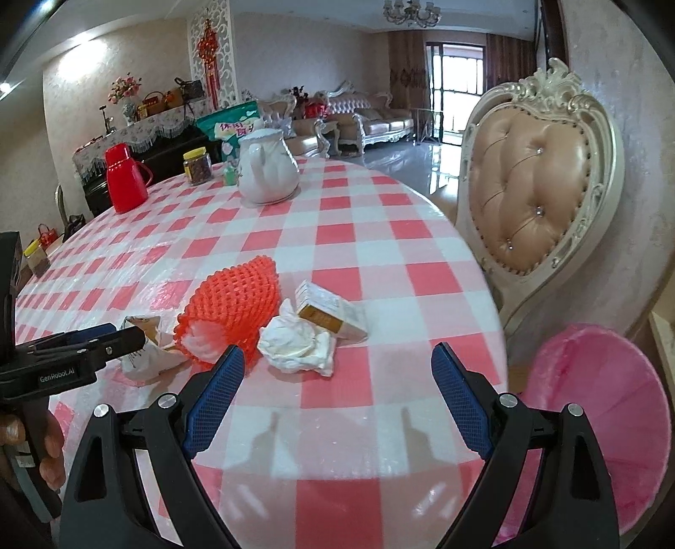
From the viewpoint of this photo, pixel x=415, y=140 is 472.3 centimeters away.
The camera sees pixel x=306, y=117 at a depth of 320.3 centimeters.
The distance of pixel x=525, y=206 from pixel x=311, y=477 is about 56.2 centimeters.
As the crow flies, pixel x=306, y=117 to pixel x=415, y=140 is 260.6 centimeters.
